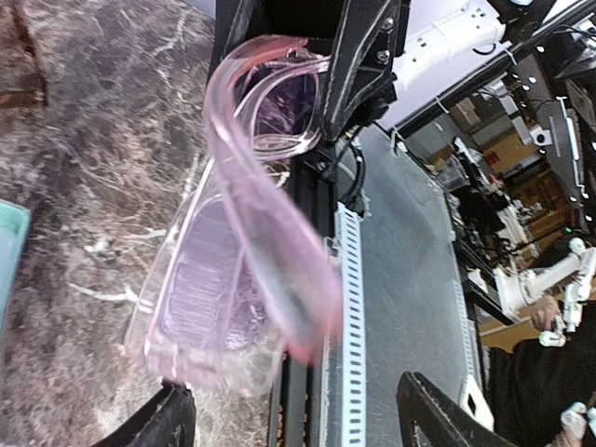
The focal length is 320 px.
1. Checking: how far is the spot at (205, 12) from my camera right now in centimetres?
45.5
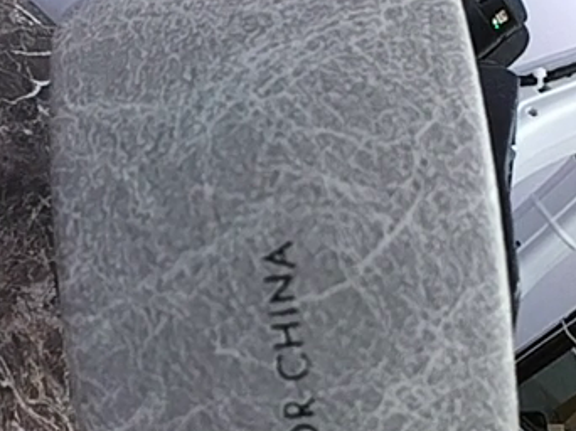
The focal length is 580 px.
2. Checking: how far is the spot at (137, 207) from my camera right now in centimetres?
7.6
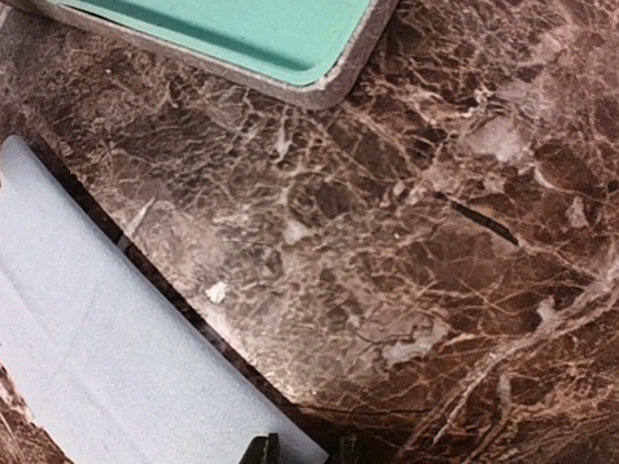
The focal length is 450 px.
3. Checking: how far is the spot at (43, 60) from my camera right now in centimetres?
13.2
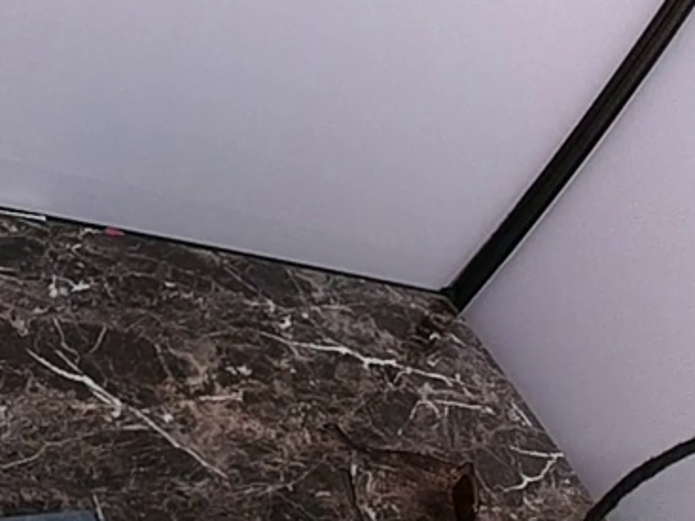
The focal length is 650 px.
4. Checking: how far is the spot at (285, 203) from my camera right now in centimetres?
72.8
